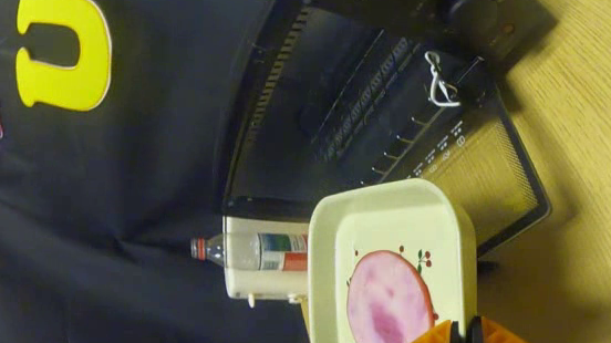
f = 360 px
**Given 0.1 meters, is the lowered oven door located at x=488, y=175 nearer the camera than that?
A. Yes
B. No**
B

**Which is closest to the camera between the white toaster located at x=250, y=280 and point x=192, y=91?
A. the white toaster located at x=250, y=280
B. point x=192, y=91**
A

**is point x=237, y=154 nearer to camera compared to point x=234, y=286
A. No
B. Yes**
B

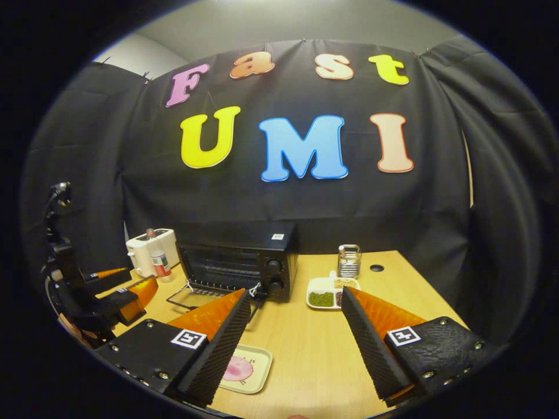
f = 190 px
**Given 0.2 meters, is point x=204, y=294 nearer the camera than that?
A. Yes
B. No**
B

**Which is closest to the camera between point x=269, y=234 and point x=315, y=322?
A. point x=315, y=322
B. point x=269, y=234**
A

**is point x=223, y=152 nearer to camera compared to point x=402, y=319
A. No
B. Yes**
A

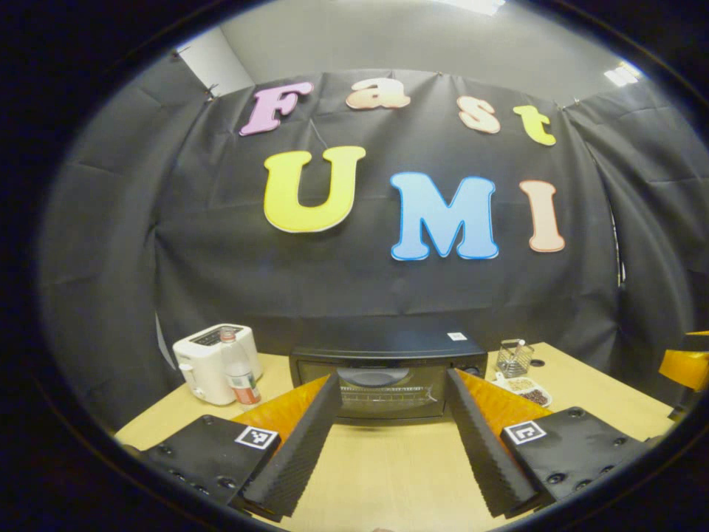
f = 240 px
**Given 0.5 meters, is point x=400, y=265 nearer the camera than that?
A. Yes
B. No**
B

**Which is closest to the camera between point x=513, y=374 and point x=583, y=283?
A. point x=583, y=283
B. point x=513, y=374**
B

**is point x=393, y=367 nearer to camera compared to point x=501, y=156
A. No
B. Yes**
B

